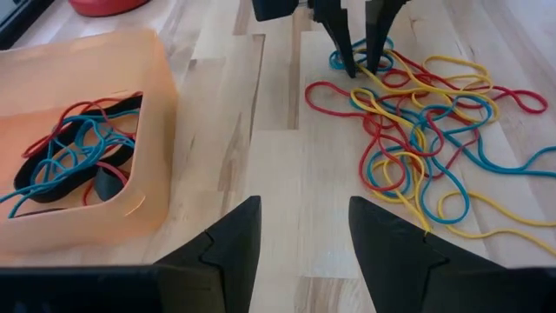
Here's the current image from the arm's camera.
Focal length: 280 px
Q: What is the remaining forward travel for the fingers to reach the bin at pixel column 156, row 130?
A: Approximately 12.1 centimeters.
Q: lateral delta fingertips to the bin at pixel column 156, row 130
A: 10.9 centimeters to the left.
